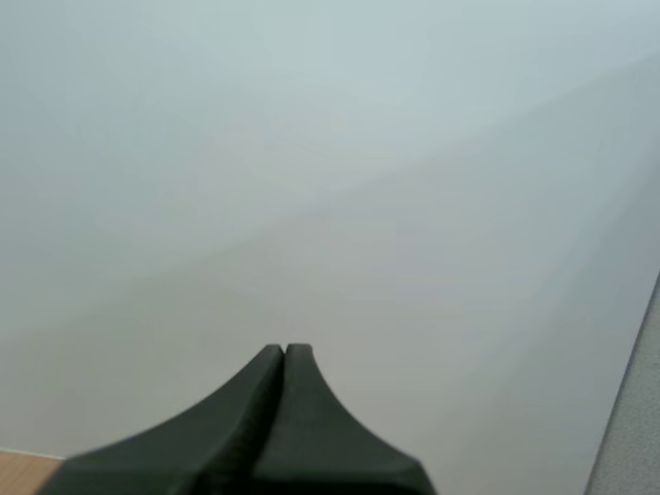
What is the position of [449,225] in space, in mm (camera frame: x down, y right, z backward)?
(-28, 125, -428)

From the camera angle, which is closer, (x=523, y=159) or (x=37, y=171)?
(x=37, y=171)

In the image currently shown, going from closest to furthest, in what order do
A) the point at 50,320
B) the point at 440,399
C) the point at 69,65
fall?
the point at 69,65 < the point at 50,320 < the point at 440,399

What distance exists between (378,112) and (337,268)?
164mm

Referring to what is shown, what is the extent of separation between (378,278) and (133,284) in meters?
0.253

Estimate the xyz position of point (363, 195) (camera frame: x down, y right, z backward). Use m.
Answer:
(-0.058, 0.032, -0.413)

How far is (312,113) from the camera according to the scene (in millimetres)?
393

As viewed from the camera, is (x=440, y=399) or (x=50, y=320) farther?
(x=440, y=399)

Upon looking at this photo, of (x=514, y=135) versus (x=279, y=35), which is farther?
(x=514, y=135)

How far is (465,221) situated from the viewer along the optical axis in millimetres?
429

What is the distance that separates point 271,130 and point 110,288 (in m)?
0.227

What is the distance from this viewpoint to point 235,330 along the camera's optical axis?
421 millimetres

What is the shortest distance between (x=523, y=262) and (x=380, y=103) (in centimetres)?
23.5

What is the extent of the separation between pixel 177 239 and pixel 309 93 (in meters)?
0.196

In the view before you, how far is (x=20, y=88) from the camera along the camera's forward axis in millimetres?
364

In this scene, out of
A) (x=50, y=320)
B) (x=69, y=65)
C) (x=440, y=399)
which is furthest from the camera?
(x=440, y=399)

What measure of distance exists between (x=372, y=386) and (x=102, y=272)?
12.13 inches

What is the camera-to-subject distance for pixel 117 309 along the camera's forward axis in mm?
406

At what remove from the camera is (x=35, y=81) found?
0.364 metres

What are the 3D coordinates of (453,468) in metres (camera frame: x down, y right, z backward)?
(0.258, 0.143, -0.470)

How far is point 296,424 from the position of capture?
0.070 meters

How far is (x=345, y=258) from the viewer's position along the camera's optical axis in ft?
1.382

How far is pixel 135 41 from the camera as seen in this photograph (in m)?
0.365
